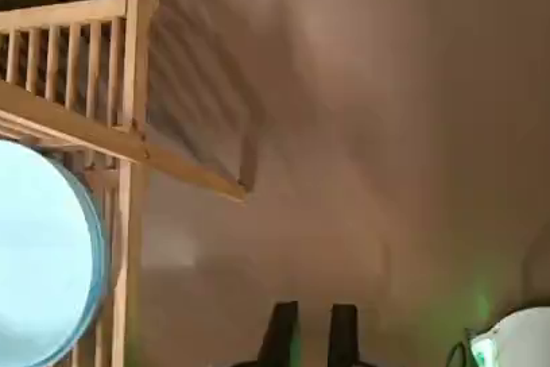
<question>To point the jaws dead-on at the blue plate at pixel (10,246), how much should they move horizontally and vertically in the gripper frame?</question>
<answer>Left: 27.9 centimeters; down: 6.3 centimeters</answer>
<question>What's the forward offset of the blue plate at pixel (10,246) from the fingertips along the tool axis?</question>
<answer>~28.0 centimeters</answer>
